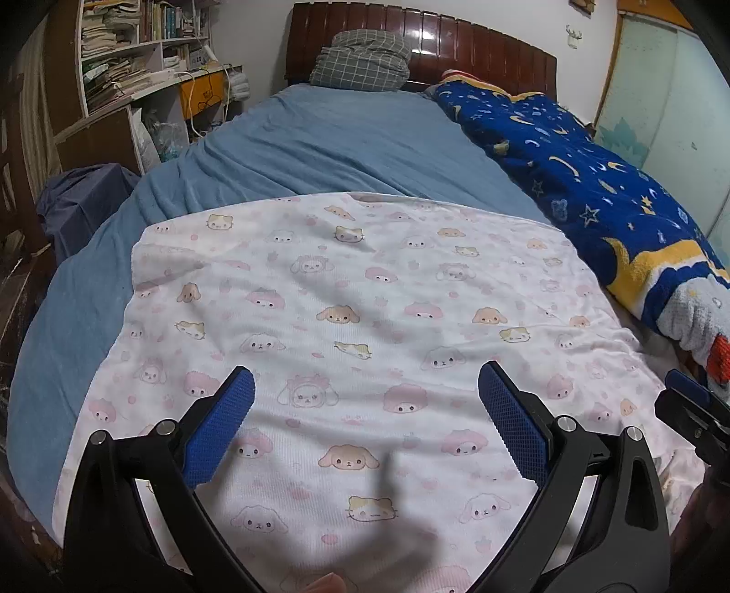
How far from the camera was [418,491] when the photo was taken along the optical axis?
0.138 metres

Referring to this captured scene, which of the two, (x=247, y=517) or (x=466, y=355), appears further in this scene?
(x=466, y=355)

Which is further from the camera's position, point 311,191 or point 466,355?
point 311,191

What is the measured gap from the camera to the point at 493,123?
0.618m

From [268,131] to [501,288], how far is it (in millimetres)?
611

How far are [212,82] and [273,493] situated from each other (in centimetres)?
151.9

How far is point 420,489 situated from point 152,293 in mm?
286

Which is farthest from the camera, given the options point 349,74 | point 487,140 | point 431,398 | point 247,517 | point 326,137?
point 349,74

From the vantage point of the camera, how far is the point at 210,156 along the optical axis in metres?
0.436

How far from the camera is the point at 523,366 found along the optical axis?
0.202 metres

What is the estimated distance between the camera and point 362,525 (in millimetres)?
120

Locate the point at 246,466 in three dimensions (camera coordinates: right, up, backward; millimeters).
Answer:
(-73, -108, -140)

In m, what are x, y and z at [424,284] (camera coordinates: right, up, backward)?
(0.057, 0.008, -0.264)

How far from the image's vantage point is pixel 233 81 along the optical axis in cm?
112.9

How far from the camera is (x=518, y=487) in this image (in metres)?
0.136

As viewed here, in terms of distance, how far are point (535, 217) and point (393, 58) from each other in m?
1.173

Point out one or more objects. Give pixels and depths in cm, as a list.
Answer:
- cartoon-print sheet (346, 319): 23.1 cm

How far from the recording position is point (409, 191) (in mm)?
394
